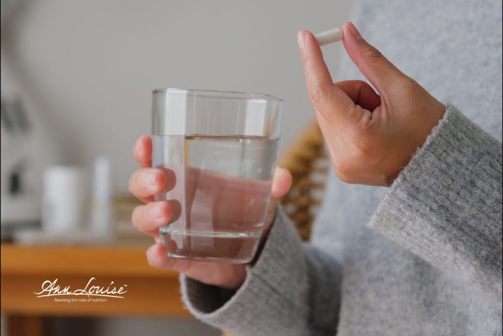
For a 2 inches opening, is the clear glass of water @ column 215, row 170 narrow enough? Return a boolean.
False

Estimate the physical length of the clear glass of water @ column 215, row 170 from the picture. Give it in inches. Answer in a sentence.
The estimate for the length of the clear glass of water @ column 215, row 170 is 4.3 inches.

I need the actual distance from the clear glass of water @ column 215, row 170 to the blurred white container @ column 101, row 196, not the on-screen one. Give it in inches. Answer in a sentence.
The Euclidean distance from the clear glass of water @ column 215, row 170 to the blurred white container @ column 101, row 196 measures 31.0 inches.

